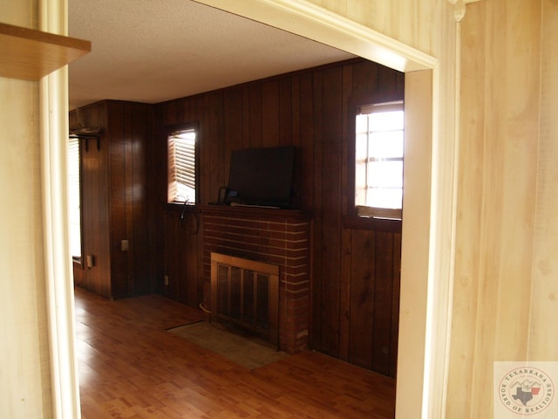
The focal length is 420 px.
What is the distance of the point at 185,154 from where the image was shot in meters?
5.26

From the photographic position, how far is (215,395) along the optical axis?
9.93 feet

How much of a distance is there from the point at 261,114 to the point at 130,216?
2512 mm

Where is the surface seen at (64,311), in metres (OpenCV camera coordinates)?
(-0.48, 0.22, 0.93)

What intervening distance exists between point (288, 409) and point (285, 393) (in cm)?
23

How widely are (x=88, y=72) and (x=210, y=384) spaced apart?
299 cm

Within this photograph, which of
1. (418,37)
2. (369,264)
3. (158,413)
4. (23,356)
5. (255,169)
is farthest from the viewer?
(255,169)

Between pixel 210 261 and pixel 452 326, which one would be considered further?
pixel 210 261

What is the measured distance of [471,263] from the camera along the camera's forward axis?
2240mm

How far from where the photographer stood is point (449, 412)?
2.30 m

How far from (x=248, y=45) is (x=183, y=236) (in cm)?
289

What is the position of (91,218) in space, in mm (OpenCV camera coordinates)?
(-2564, 125, 5754)

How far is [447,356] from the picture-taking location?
7.52 ft

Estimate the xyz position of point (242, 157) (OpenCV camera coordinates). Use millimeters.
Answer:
(-368, -528, 4293)

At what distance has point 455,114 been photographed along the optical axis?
7.28 ft

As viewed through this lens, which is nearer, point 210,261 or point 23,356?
point 23,356

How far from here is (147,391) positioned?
309 cm

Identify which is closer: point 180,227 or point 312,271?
point 312,271

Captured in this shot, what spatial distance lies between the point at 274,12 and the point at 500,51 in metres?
1.36

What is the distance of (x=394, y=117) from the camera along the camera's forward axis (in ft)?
10.5

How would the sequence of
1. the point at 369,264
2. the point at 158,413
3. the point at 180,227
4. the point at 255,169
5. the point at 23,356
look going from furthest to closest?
the point at 180,227, the point at 255,169, the point at 369,264, the point at 158,413, the point at 23,356

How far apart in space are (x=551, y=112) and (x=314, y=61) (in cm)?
194

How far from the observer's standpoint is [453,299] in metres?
2.29
